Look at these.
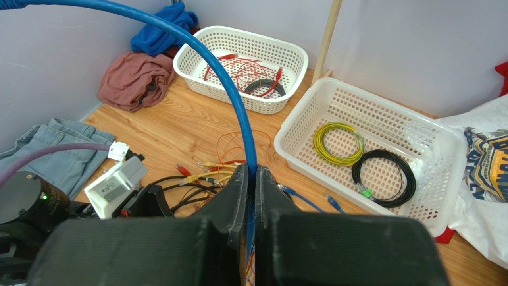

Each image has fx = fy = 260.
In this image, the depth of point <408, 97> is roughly 0.70 m.
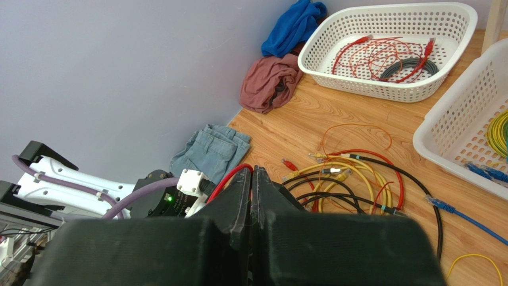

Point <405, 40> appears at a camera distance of 0.64 m.
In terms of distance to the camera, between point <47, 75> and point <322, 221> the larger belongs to point <47, 75>.
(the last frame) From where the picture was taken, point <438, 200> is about 0.43 m away.
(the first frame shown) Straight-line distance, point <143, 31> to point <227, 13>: 0.27 m.
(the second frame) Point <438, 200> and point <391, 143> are 0.14 m apart.
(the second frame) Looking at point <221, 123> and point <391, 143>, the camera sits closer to point <391, 143>.
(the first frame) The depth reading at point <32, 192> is 0.25 m.
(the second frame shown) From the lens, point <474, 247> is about 0.39 m away.
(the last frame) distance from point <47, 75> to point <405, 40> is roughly 0.86 m
